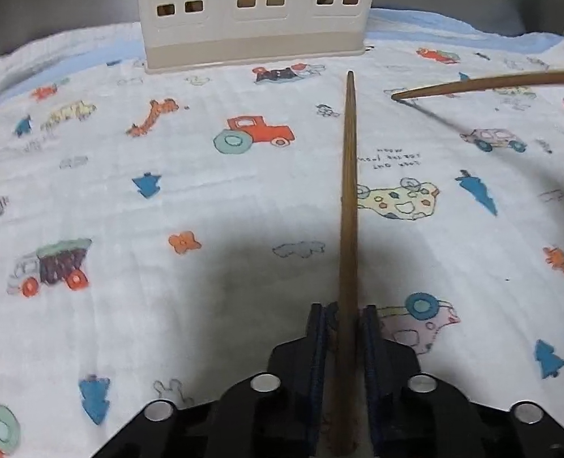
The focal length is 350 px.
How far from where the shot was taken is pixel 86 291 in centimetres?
13.4

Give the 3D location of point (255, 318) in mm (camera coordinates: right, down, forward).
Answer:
(-10, 33, 128)

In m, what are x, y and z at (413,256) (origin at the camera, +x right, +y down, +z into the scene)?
(0.057, 0.012, 0.145)

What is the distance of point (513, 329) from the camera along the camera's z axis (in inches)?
4.70

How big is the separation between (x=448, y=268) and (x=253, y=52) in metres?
0.219

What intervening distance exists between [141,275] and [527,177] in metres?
0.223

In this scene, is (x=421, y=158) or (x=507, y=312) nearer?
(x=507, y=312)

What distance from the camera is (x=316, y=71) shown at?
0.801ft

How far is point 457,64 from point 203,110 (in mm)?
243

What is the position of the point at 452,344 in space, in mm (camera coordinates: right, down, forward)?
(64, 46, 118)

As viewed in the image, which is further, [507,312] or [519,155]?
[519,155]

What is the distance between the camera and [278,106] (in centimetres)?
21.5

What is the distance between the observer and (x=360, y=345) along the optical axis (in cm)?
11.7

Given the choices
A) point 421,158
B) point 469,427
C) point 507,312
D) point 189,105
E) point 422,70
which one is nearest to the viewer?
point 469,427

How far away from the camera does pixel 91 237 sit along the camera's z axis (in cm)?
15.2

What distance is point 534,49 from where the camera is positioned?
1.135 feet

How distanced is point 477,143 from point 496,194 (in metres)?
0.049

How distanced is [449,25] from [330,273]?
40.8 cm

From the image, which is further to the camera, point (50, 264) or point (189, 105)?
point (189, 105)

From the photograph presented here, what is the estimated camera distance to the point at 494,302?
5.05 inches

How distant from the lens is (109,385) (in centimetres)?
11.0

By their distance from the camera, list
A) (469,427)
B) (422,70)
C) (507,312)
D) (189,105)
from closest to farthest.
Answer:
(469,427)
(507,312)
(189,105)
(422,70)

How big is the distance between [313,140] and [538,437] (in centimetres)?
17.7
